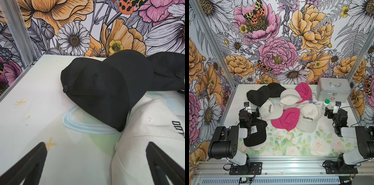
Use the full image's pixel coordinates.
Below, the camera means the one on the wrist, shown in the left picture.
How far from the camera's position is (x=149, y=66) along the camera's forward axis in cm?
26.6

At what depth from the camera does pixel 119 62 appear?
0.270m

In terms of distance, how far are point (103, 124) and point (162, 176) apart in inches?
5.68

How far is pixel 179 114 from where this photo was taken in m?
0.238

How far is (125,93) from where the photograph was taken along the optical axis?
232 mm

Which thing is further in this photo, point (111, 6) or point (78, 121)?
point (111, 6)

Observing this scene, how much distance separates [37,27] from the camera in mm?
382

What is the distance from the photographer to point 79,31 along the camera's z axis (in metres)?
0.375

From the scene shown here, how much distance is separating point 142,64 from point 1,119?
0.356 m

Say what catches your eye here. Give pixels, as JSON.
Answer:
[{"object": "cream COLORADO cap", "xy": [161, 144]}]

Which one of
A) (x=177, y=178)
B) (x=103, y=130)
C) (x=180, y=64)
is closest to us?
(x=177, y=178)

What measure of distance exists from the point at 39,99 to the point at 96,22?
0.967ft

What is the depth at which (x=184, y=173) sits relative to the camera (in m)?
0.062

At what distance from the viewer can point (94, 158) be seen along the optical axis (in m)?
0.179

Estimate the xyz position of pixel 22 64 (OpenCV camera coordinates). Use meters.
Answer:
(-0.249, -0.094, 0.381)

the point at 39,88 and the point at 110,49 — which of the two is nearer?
the point at 39,88

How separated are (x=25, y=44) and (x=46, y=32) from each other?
0.270 feet

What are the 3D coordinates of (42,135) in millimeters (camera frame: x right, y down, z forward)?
(-96, 78, 209)
